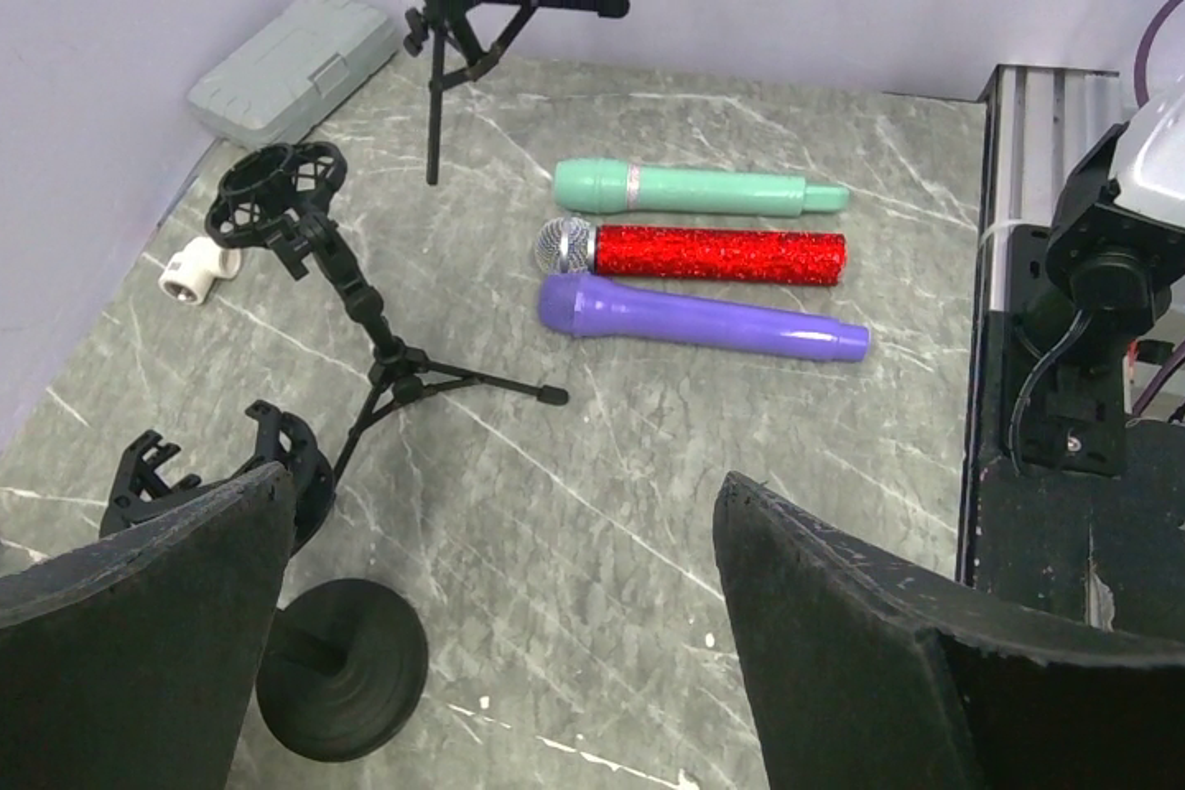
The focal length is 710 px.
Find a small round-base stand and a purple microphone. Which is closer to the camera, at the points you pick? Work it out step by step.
Small round-base stand: at (343, 670), depth ≈ 43.7 cm
Purple microphone: at (590, 308), depth ≈ 51.9 cm
Comparison: 43.7 < 51.9
Closer to the camera: small round-base stand
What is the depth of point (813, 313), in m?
0.537
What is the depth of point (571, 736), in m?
0.419
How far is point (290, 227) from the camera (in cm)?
39.7
